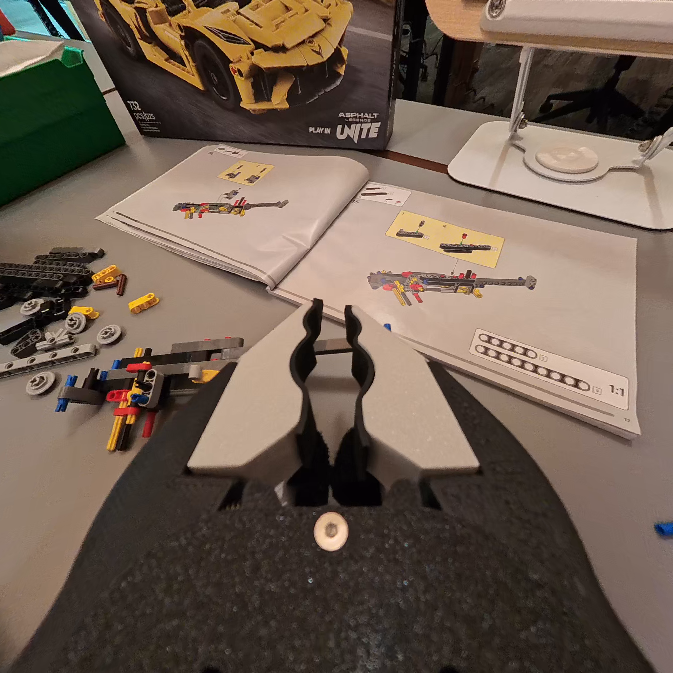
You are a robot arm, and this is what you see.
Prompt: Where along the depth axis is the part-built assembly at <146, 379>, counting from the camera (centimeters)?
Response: Somewhere near 17.8 cm.

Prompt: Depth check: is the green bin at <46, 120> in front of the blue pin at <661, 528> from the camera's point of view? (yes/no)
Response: No.

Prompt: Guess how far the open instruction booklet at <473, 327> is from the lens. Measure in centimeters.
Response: About 21.5 cm from the camera.

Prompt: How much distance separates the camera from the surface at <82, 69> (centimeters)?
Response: 35.6 cm.

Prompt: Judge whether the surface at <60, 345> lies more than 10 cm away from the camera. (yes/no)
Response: Yes.

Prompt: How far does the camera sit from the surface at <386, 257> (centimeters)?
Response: About 26.0 cm.

